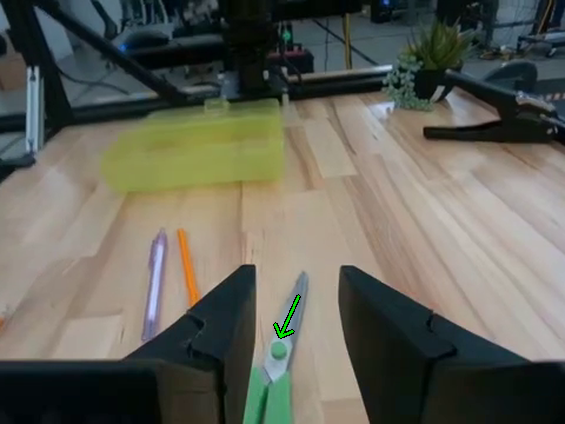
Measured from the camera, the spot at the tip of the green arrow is 0.258 meters away.
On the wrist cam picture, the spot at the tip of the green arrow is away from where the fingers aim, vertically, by 0.112 meters down.
